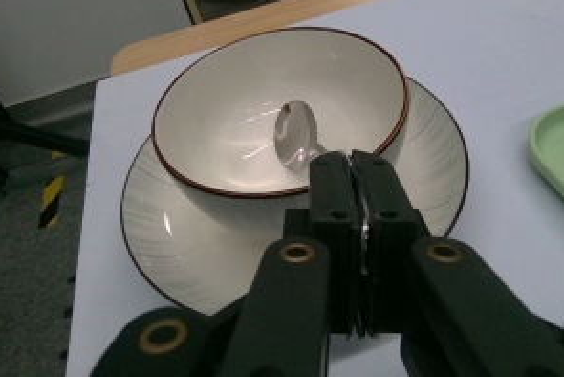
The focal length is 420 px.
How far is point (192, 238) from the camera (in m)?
0.212
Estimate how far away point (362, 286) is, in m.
0.086
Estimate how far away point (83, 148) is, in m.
1.151
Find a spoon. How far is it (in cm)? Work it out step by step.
Position in the image: (299, 148)
Edge pixels: (285, 103), (305, 167)
Size in pixels = √((305 − 285)² + (167 − 103)²) = 67 px
True size ≈ 3.5 cm
Distance = focal length × true size / size in pixels = 420 × 3.5 / 67 = 21.9 cm
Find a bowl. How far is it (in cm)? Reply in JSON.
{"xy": [320, 66], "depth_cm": 21.7}
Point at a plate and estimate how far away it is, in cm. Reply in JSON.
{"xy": [195, 257], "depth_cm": 20.5}
